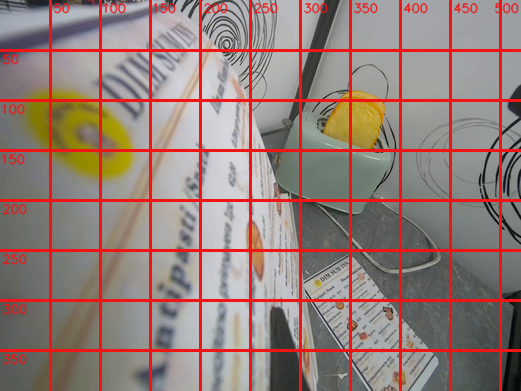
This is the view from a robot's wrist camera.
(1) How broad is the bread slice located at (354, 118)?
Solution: 102 millimeters
